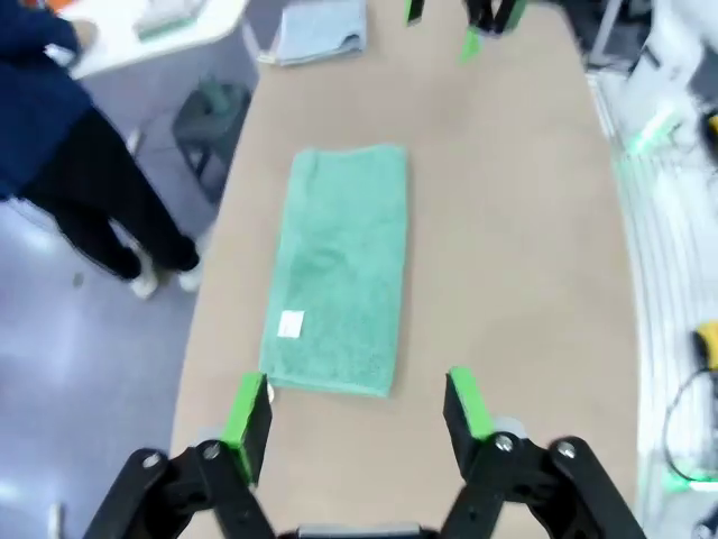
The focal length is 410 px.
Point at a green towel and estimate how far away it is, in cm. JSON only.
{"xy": [338, 271], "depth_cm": 52.0}
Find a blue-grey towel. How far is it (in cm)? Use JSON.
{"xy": [322, 29], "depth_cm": 67.9}
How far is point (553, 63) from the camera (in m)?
0.604
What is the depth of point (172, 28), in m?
0.804
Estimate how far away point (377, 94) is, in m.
0.621
